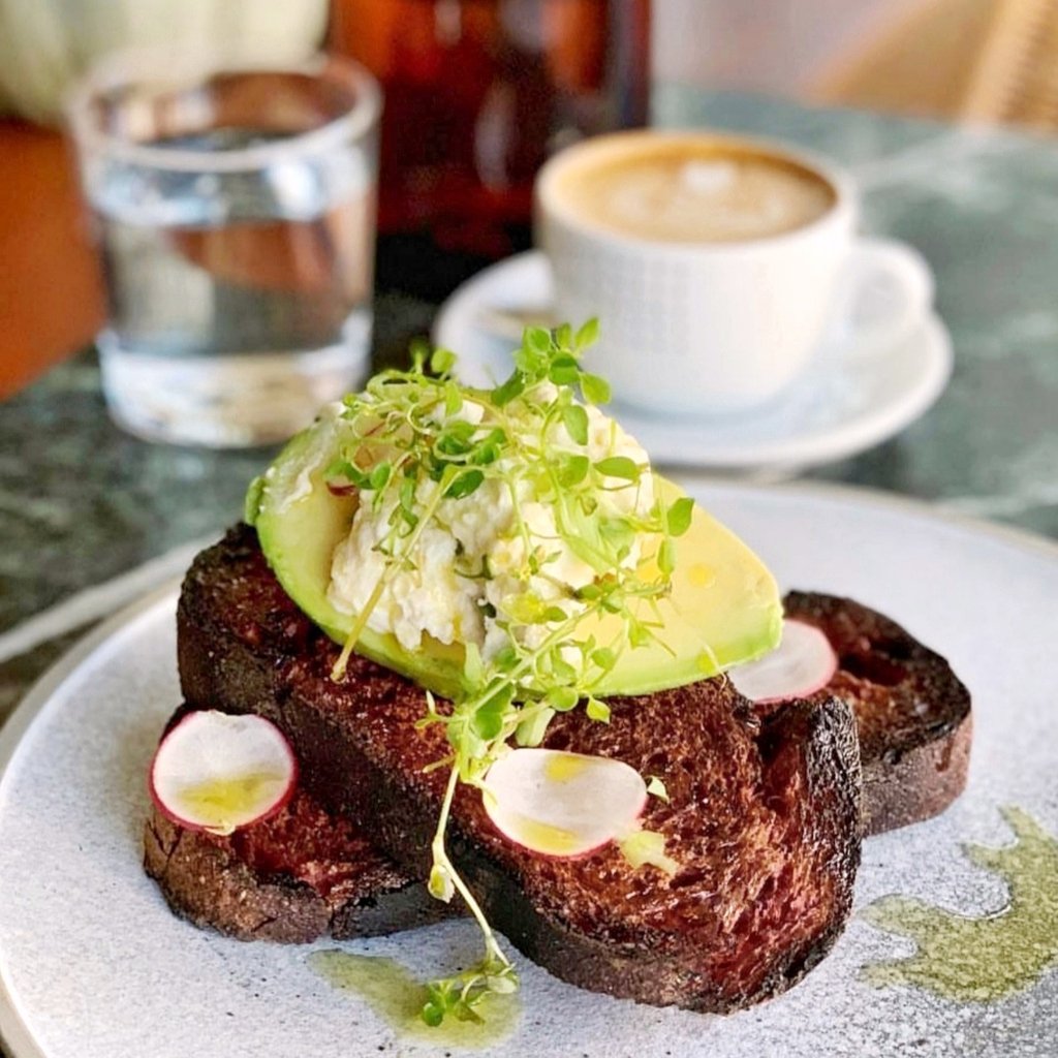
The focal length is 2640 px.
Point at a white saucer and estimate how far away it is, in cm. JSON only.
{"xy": [724, 441], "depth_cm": 73.5}
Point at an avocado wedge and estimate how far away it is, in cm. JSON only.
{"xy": [691, 614], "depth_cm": 51.4}
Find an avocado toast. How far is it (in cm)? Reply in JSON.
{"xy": [528, 652], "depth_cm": 48.6}
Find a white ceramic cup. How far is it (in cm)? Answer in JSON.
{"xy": [719, 289], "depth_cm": 74.0}
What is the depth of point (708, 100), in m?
1.04
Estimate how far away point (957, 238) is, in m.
0.92
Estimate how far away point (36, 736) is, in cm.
55.5
